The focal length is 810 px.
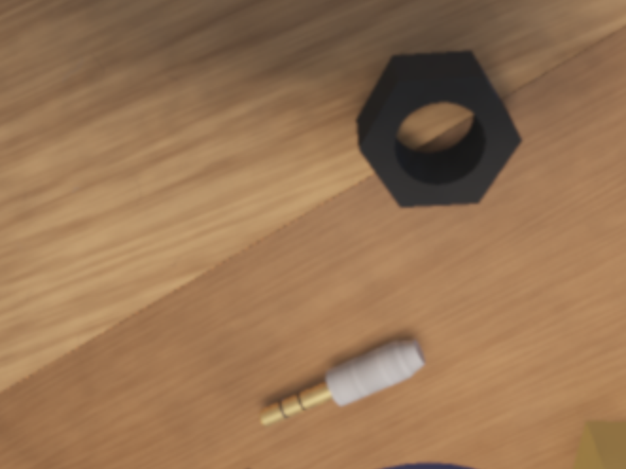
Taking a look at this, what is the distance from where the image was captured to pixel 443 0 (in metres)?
0.218

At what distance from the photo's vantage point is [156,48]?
226mm

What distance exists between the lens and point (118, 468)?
316 mm

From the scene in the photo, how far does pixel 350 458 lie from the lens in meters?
0.312

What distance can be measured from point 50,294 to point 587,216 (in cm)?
17.8

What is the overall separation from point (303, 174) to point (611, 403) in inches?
5.70

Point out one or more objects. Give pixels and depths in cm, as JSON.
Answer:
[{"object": "nut", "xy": [452, 163], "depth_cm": 23.2}, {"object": "plug", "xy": [352, 381], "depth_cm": 27.5}]

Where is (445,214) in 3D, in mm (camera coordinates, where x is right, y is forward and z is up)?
(42, 253, 6)

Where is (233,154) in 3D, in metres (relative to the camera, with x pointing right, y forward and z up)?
(-0.024, 0.244, 0.024)

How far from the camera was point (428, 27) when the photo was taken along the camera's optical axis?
222 millimetres

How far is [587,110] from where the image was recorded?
0.234 meters

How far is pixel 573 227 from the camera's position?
25.6cm

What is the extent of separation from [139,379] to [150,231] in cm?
6.3

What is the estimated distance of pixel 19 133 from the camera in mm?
241
